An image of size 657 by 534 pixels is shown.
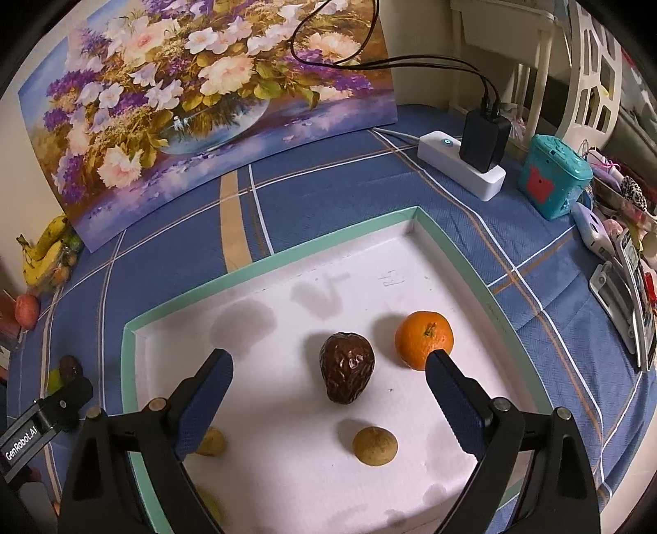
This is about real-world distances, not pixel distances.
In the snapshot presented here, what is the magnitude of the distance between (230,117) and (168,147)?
0.100 metres

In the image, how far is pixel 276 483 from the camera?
130 millimetres

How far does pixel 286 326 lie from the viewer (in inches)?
7.57

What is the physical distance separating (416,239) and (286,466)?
8.40 inches

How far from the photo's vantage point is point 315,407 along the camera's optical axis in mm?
158

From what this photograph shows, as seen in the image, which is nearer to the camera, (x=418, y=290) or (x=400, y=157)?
(x=418, y=290)

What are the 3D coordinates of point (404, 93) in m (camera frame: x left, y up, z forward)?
(-0.157, 0.386, 0.392)

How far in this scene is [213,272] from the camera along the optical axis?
8.86 inches

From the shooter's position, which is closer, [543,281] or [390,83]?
[543,281]

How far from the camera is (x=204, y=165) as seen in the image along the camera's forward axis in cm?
30.9

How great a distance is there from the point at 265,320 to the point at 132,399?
0.143 metres

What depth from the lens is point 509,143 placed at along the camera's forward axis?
311 millimetres

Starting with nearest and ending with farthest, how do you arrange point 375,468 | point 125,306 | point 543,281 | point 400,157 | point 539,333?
point 375,468
point 539,333
point 543,281
point 125,306
point 400,157

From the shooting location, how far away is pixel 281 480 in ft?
0.430

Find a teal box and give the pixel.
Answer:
[554, 177]

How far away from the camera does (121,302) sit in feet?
0.758

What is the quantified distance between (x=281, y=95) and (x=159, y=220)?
250 millimetres

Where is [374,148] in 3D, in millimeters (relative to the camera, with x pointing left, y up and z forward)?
(-65, 186, 312)

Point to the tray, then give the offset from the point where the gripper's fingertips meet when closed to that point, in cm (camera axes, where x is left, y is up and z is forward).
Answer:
(271,263), offset (4.6, 5.2, 6.9)
